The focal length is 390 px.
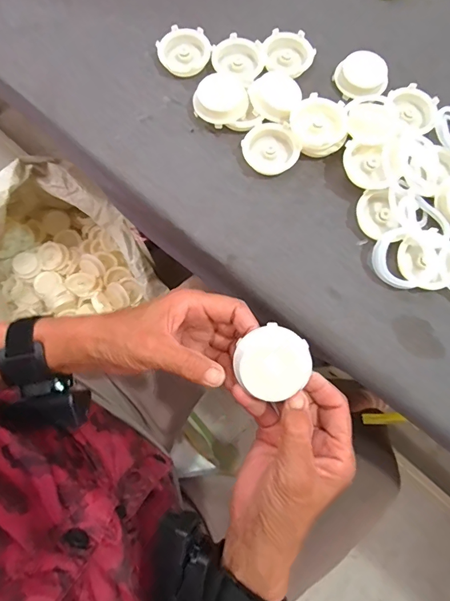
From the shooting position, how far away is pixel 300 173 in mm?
400

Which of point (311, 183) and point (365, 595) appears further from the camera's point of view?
point (365, 595)

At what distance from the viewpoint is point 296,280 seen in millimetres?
379

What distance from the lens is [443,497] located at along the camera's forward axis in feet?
3.169

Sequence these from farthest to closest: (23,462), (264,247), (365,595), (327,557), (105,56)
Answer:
(365,595), (327,557), (105,56), (264,247), (23,462)

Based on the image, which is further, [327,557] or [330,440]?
[327,557]

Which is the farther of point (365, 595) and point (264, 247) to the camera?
point (365, 595)

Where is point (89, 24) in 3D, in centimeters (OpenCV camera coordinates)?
(-16.1, -32.8, 43.4)

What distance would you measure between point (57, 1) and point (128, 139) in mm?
219

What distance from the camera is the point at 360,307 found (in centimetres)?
37.6

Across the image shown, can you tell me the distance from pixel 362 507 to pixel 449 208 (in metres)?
0.394

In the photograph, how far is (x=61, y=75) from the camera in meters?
0.418

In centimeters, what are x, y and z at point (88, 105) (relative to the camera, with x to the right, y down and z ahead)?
(-15.2, -21.8, 41.4)

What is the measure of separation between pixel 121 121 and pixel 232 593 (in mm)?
438

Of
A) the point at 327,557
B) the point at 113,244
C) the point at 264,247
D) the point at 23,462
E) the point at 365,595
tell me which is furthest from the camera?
the point at 365,595

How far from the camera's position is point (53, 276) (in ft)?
2.620

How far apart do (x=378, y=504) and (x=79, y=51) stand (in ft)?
2.213

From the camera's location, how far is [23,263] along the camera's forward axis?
80.0 centimetres

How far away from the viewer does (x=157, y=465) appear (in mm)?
421

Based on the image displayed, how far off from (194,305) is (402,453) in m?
0.946

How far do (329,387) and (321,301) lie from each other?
0.094 meters

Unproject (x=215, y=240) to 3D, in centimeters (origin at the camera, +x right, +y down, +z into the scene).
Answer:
(-1.0, -6.1, 38.4)

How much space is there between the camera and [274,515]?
282 millimetres
